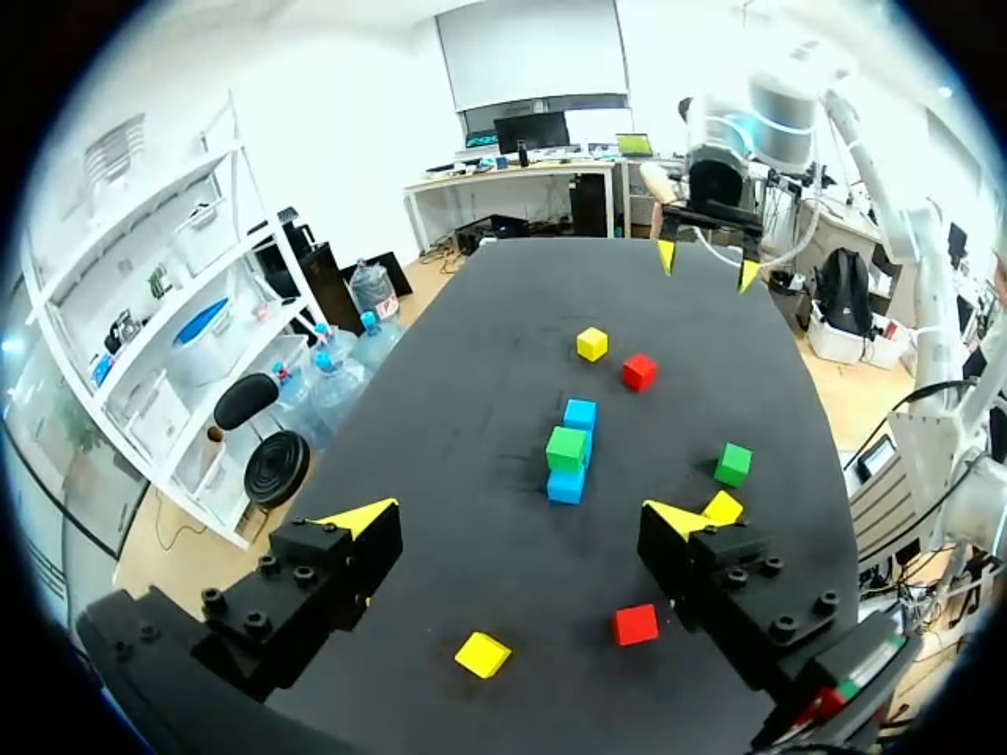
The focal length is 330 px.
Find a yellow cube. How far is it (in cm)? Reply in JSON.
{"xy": [480, 653], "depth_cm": 19.3}
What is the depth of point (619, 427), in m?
0.366
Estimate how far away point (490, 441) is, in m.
0.382
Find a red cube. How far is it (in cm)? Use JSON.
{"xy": [634, 622], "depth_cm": 19.4}
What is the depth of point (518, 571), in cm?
26.9
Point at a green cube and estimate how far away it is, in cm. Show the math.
Pixel: (568, 444)
Endpoints: (562, 472), (569, 430)
Apparent size = sqrt((569 - 562)**2 + (472 - 430)**2) = 43 px
Real size ~ 3.9 cm
Depth = focal length * real size / apparent size = 330 * 3.9 / 43 = 29.9 cm
